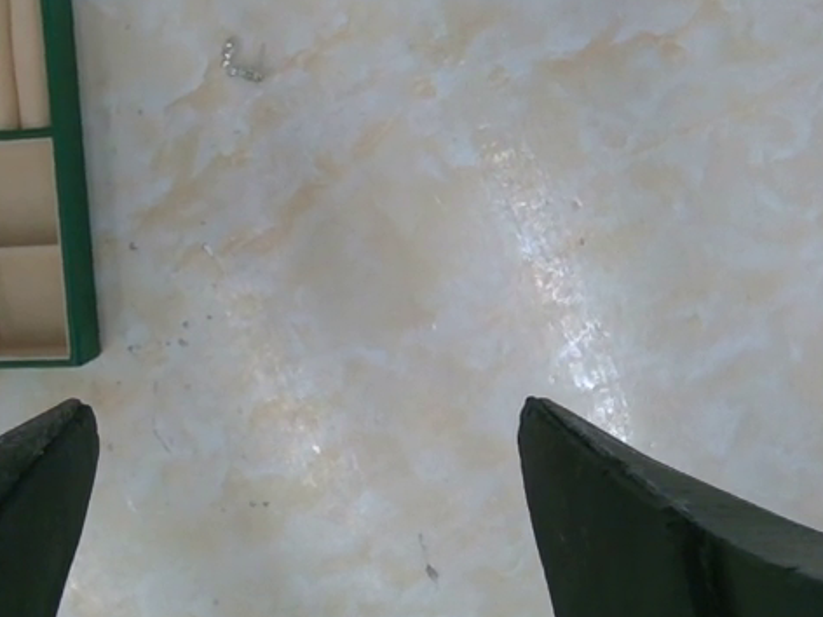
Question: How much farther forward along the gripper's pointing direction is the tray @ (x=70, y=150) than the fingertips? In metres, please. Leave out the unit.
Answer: 0.150

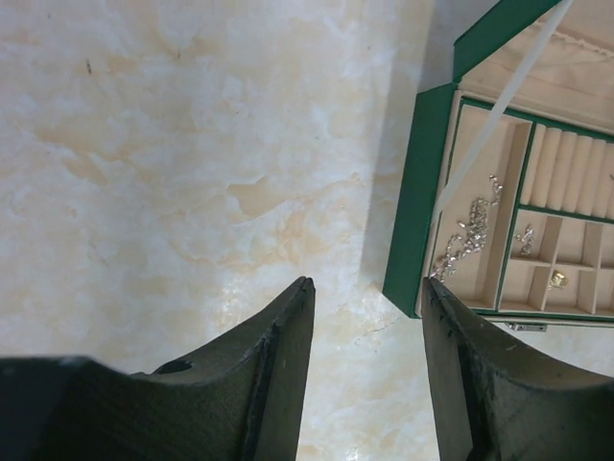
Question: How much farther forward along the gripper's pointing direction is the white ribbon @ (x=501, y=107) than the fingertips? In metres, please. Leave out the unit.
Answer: 0.175

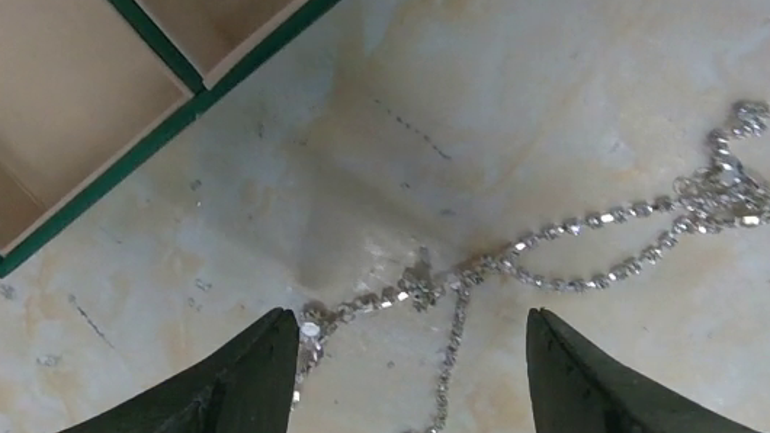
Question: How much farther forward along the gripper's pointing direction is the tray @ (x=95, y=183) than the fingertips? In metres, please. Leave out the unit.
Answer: 0.009

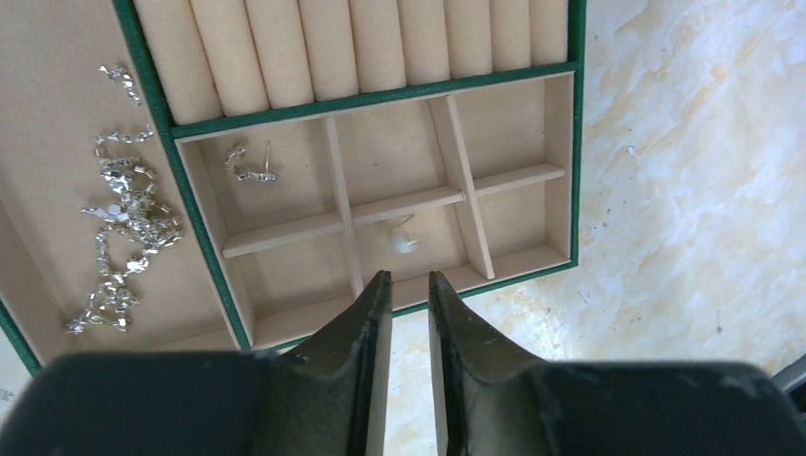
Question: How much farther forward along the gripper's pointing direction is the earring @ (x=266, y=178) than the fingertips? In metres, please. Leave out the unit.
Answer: 0.031

